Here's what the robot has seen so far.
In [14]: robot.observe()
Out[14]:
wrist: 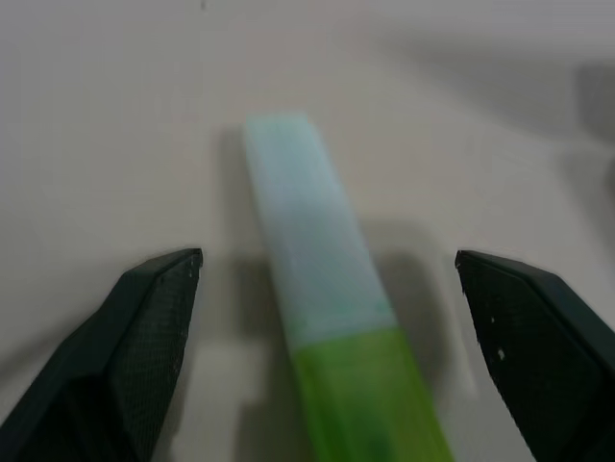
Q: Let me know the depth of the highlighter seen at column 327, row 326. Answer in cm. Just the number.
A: 8
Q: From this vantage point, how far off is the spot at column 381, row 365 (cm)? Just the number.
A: 8
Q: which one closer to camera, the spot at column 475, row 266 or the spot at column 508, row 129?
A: spot at column 475, row 266
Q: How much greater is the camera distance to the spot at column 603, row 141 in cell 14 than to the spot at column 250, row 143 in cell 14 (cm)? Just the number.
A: 3
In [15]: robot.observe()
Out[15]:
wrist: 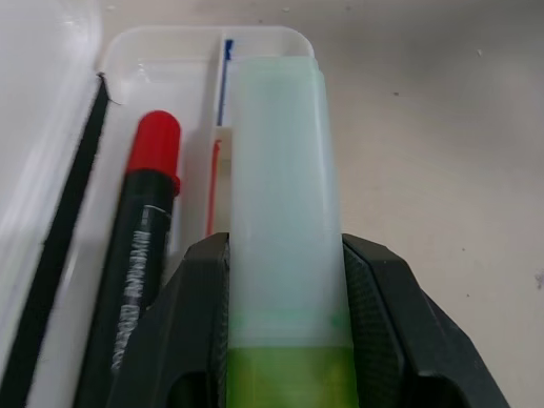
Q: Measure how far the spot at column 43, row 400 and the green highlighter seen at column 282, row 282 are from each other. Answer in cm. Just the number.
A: 8
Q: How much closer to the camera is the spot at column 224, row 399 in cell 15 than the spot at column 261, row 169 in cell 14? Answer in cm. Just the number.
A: 4
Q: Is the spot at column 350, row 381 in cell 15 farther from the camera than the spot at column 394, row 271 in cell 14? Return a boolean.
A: False
